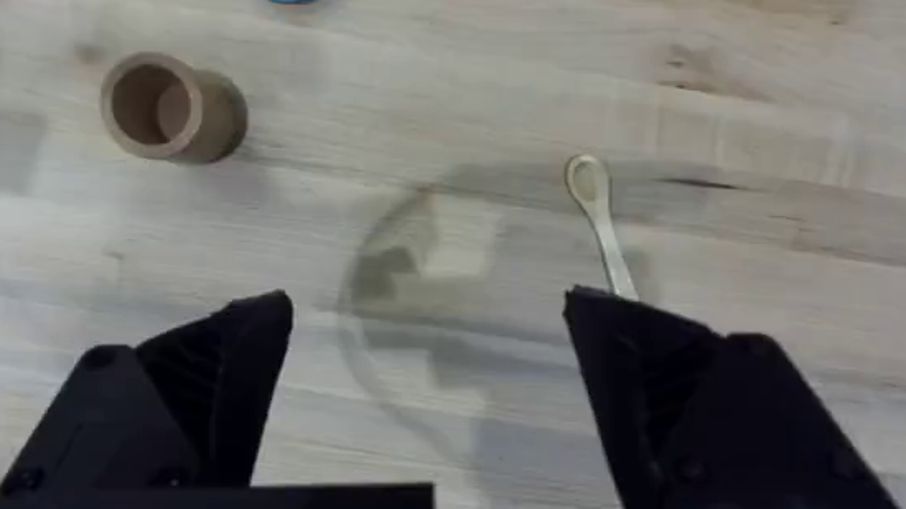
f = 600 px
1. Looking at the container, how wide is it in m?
~0.055 metres.
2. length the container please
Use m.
~0.086 metres.
